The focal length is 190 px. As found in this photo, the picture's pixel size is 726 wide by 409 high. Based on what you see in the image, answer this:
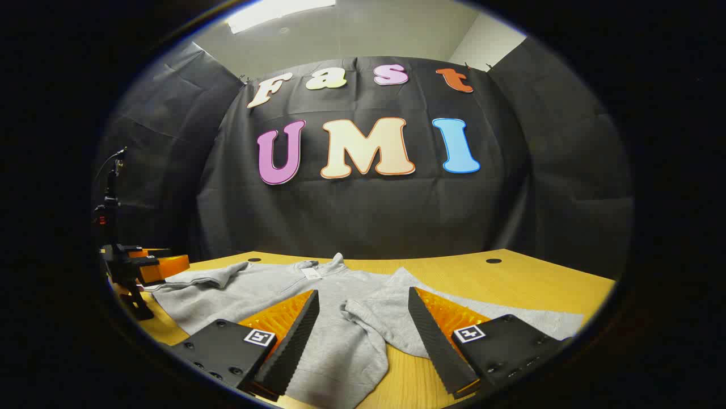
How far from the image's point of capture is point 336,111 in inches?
29.21

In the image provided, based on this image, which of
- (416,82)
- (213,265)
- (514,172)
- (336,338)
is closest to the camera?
(336,338)

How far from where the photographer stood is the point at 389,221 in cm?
67.8

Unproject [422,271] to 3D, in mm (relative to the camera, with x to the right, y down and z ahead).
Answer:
(167, 198, 463)

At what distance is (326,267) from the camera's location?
19.64 inches

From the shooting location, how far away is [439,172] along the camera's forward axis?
669mm

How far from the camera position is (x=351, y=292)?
0.339m

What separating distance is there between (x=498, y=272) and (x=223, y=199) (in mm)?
1233

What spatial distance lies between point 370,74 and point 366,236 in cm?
99.5

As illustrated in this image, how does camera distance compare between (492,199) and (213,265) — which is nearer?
(213,265)

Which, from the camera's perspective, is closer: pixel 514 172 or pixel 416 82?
pixel 514 172

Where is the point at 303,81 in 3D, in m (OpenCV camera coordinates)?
(-0.363, -0.876, 0.788)

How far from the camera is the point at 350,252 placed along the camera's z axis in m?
0.693

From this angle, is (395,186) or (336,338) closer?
(336,338)

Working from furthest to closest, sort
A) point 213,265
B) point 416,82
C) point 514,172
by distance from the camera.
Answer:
point 416,82
point 514,172
point 213,265

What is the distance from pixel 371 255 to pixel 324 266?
230mm

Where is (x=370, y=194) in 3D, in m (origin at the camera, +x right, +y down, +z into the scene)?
(0.026, -0.065, 0.692)

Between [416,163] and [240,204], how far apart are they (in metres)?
0.854

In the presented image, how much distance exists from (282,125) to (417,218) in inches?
32.10

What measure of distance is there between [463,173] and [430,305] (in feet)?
2.310

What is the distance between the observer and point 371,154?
27.60 inches

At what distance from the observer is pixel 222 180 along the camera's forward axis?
2.597 feet

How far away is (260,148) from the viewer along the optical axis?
2.520 feet
